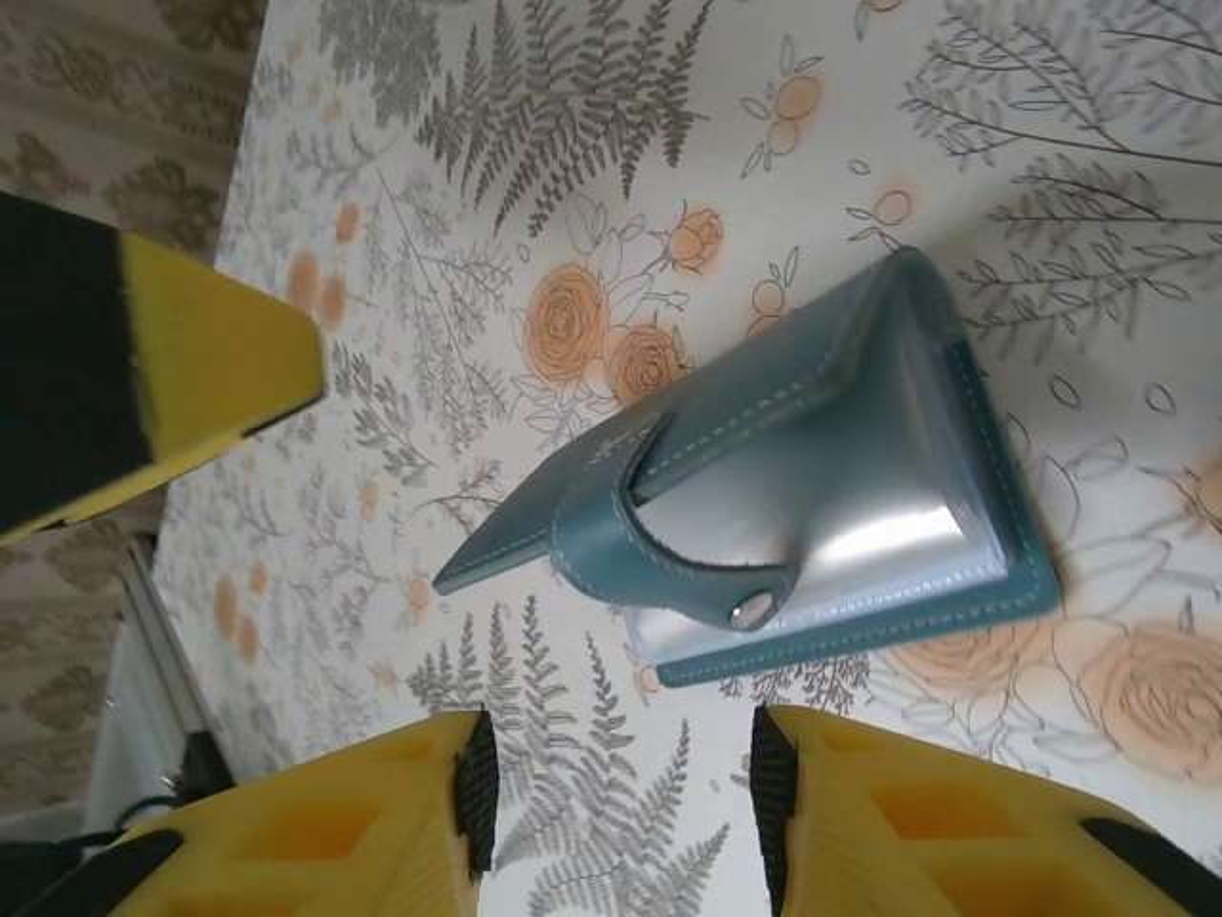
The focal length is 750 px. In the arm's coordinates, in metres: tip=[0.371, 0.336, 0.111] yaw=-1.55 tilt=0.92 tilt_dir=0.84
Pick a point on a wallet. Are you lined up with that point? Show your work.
Wallet: at (821, 480)
Spot straight below the gripper: (926, 658)
Offset right in the image ≈ -0.011 m
Offset up in the image ≈ 0.039 m
Image right, in the arm's axes = (cos(yaw), sin(yaw)) = (cos(-1.55), sin(-1.55)) = (0.021, -1.000)
Image up, in the arm's axes = (-sin(yaw), cos(yaw)) = (1.000, 0.021)
Move = offset right * image right + offset up * image up = -0.011 * (0.021, -1.000) + 0.039 * (1.000, 0.021) = (0.039, 0.012) m
Goal = tip + move = (0.371, 0.336) + (0.039, 0.012) = (0.410, 0.348) m
Distance to move = sqrt(0.039^2 + 0.012^2) = 0.041 m
Lined up (within 0.02 m)? 0.041 >= 0.02, so no
